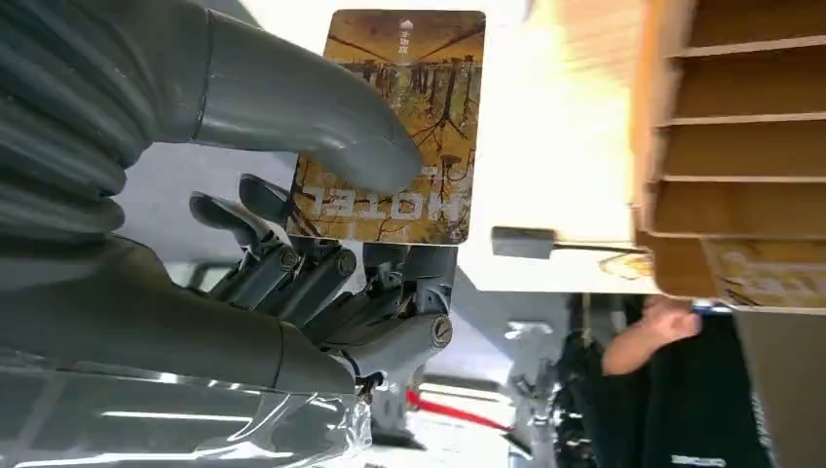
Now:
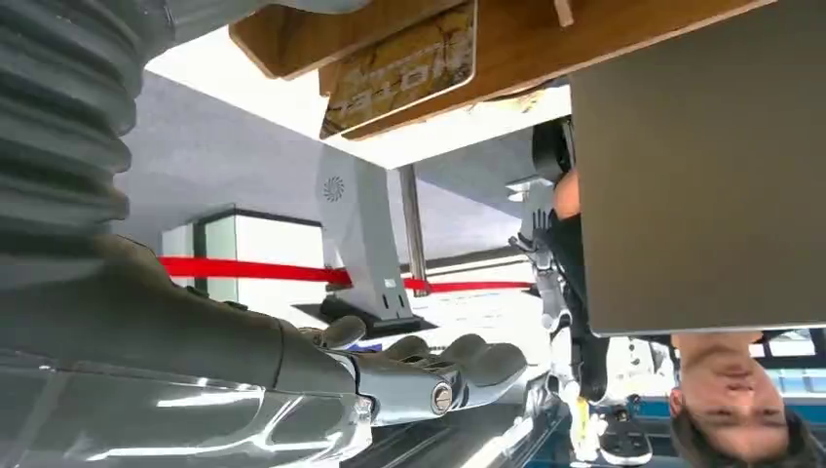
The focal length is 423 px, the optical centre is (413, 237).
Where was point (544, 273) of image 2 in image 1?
[541, 424]
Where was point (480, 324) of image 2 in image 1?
[437, 455]
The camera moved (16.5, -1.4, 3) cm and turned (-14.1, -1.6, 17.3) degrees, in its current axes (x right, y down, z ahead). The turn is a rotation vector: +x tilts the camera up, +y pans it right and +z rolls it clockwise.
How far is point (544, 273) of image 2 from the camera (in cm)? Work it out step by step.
Same point in image 1: (541, 424)
Lens distortion: small
Without the rotation = (541, 424) rotated by (14.1, 1.6, -17.3) degrees = (578, 268)
Shift in x = 578 − 544 = 34 px
Pixels from centre = 578 − 413 = 165 px
Depth = (focal length × move right − pixels from centre × move ahead) / shift = (423 × 16.5 − 165 × 3) / 34 = (6979.5 − 495) / 34 = 6484.5 / 34 = 190.7 cm
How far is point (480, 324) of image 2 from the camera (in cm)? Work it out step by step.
Same point in image 1: (437, 455)
Lens distortion: small
Without the rotation = (437, 455) rotated by (14.1, 1.6, -17.3) degrees = (490, 321)
Shift in x = 490 − 480 = 10 px
Pixels from centre = 490 − 413 = 77 px
Depth = (focal length × move right − pixels from centre × move ahead) / shift = (423 × 16.5 − 77 × 3) / 10 = (6979.5 − 231) / 10 = 6748.5 / 10 = 674.9 cm
